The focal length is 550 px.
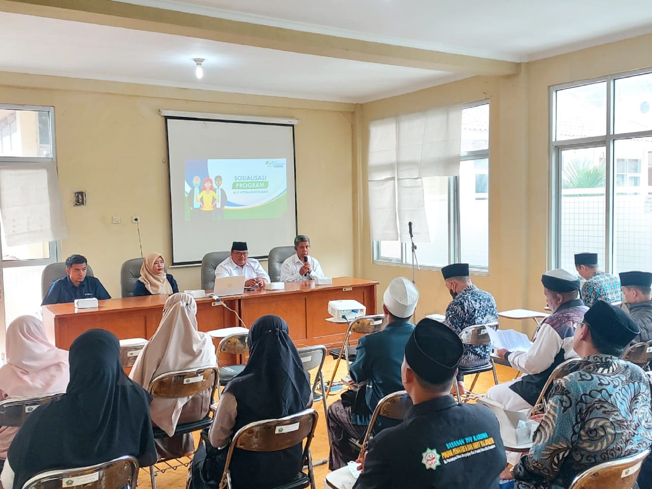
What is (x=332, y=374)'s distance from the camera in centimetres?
516

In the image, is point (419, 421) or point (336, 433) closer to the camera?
point (419, 421)

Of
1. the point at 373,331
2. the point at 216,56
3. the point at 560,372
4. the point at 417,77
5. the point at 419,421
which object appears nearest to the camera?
the point at 419,421

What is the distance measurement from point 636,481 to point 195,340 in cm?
206

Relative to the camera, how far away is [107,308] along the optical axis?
4.45 meters

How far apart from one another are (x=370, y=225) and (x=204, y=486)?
557 centimetres

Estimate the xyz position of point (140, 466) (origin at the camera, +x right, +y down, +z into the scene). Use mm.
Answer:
(-742, 885, 2207)

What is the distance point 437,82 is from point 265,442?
5.31 meters

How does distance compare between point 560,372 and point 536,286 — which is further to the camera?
point 536,286

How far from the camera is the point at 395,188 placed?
7191mm

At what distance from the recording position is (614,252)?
507cm

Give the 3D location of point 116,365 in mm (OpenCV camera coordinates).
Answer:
(-795, 459, 2100)

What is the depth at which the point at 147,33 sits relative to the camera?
14.6 feet

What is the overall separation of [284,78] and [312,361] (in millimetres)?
4098

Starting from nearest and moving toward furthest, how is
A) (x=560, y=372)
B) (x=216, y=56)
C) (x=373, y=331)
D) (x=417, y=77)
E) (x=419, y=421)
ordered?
(x=419, y=421), (x=560, y=372), (x=373, y=331), (x=216, y=56), (x=417, y=77)

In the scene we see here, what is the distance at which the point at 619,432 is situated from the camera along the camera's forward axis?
5.59 feet

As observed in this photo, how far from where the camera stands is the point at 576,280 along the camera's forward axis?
9.89 feet

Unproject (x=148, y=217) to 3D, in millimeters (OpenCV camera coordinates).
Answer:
(-2056, -307, 6387)

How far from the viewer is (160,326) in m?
2.86

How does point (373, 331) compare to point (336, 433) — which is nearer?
point (336, 433)

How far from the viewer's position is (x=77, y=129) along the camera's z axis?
5.91 metres

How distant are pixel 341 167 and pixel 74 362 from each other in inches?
239

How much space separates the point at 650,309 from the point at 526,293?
244 cm
